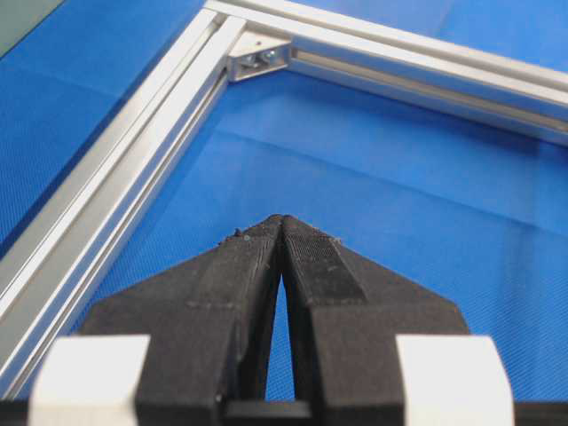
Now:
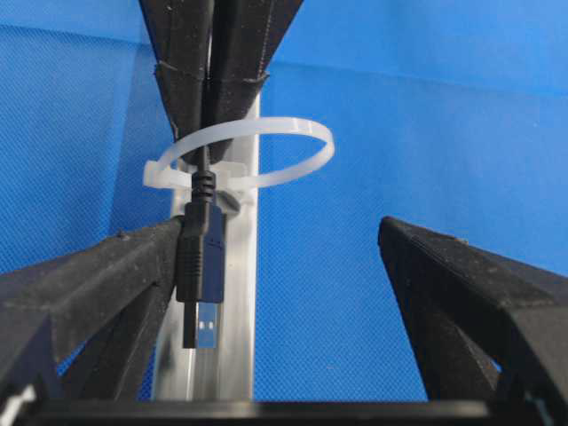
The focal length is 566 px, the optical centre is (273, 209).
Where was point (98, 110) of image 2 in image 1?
[559, 299]
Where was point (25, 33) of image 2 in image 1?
[489, 217]
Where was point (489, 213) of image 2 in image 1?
out of view
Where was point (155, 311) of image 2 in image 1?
on the gripper
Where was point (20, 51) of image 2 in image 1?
[488, 232]
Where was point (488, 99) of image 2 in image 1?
out of view
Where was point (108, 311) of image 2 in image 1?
on the gripper
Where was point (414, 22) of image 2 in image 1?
out of view
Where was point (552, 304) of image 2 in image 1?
on the gripper
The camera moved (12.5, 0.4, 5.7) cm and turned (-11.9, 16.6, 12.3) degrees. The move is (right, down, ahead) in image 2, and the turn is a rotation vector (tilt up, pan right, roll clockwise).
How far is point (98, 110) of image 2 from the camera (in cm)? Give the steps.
Same point in image 1: (559, 299)
Lens distortion: small
Without the rotation = (559, 299) rotated by (11.9, -16.6, -12.3) degrees = (374, 138)
Shift in x = 374 - 98 = 276 px
Pixels from centre = 374 - 273 = 101 px
Depth = (focal length · move right - pixels from centre · move ahead) / shift = (566 · 12.5 - 101 · 5.7) / 276 = (7075 - 575.7) / 276 = 6499.3 / 276 = 23.5 cm
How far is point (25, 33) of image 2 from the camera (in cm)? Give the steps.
Same point in image 1: (489, 217)
Lens distortion: small
Without the rotation = (489, 217) rotated by (11.9, -16.6, -12.3) degrees = (304, 74)
Shift in x = 304 - 25 = 279 px
Pixels from centre = 304 - 273 = 31 px
Depth = (focal length · move right - pixels from centre · move ahead) / shift = (566 · 12.5 - 31 · 5.7) / 279 = (7075 - 176.7) / 279 = 6898.3 / 279 = 24.7 cm
